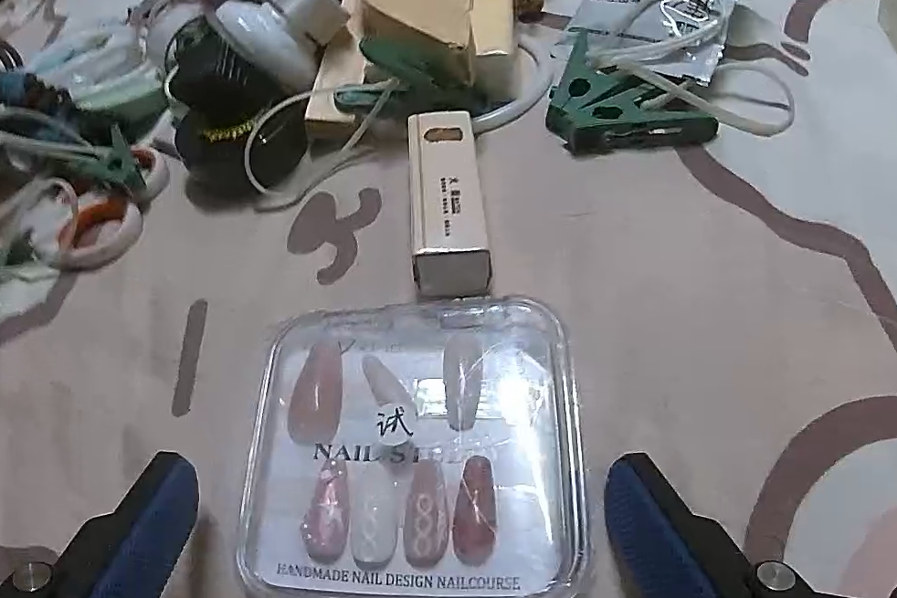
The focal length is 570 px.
Q: the slim cream box, width
Give it in cm. Roughly is fine. Tell me briefly.
A: Maybe 2 centimeters.
Q: How far does the camera sit from the slim cream box? Give it in cm. Roughly is fine. Answer in a sentence.
A: It's 14 centimeters away.
